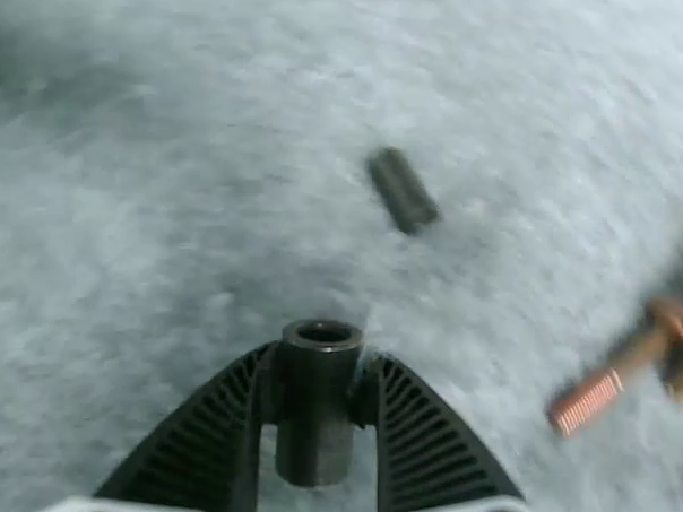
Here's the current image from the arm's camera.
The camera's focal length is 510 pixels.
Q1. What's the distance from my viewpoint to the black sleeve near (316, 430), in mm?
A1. 113 mm

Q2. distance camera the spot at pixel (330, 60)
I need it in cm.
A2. 26.3 cm

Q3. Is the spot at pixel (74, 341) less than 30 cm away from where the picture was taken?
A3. yes

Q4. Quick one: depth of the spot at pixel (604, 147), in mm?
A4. 255 mm

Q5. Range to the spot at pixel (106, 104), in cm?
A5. 23.2 cm

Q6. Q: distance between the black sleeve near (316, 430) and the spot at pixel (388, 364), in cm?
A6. 2.2 cm

